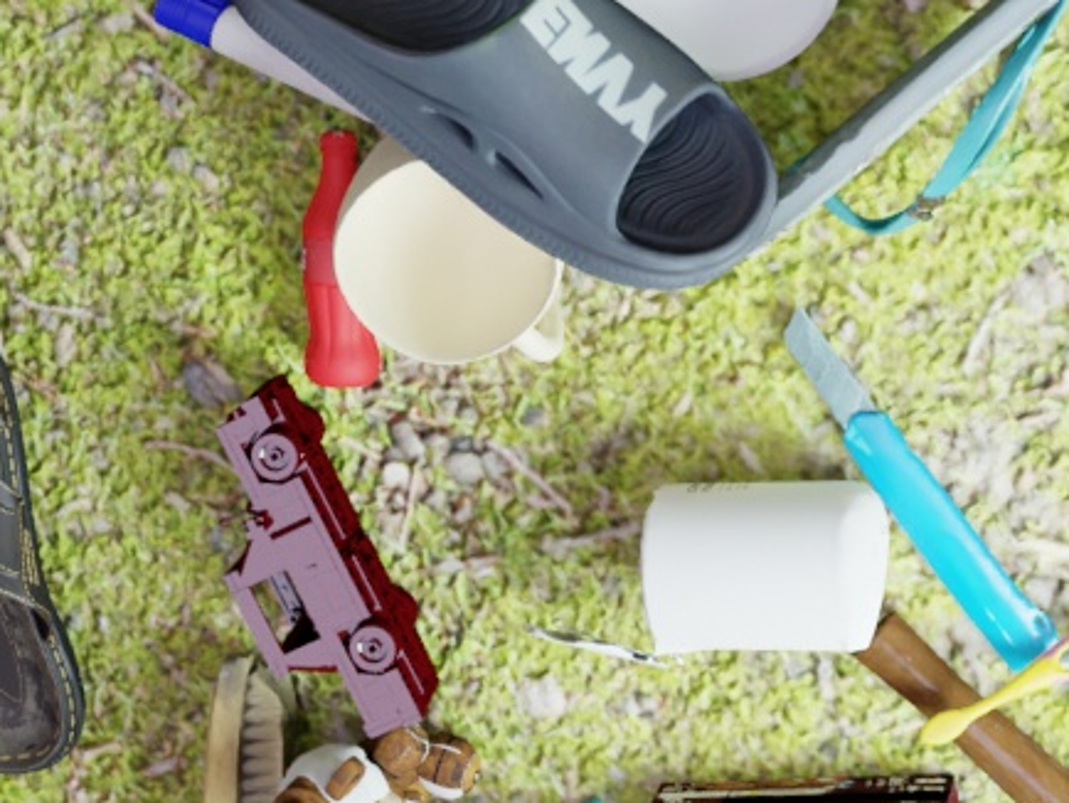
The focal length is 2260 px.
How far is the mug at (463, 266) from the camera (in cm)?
99.6
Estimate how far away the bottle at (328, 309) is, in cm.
105.2
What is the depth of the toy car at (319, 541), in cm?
107.6
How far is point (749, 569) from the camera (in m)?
0.965
